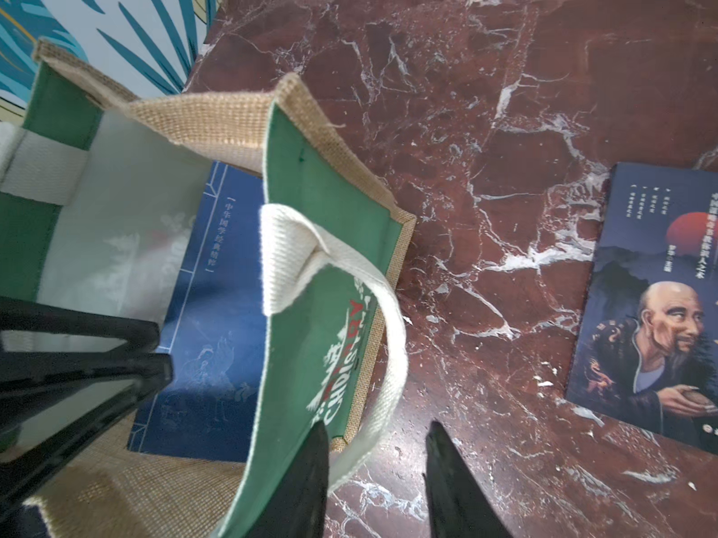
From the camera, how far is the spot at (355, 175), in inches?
Measured from the camera, the spot at (355, 175) is 7.8 in away.
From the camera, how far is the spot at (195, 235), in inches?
Measured from the camera, the spot at (195, 235) is 8.1 in away.
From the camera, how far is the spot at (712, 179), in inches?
Measured from the camera, the spot at (712, 179) is 9.3 in away.
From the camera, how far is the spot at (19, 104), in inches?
Measured from the camera, the spot at (19, 104) is 16.1 in away.
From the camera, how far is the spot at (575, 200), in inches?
Measured from the camera, the spot at (575, 200) is 11.2 in away.
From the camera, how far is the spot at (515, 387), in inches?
Measured from the camera, the spot at (515, 387) is 11.4 in away.
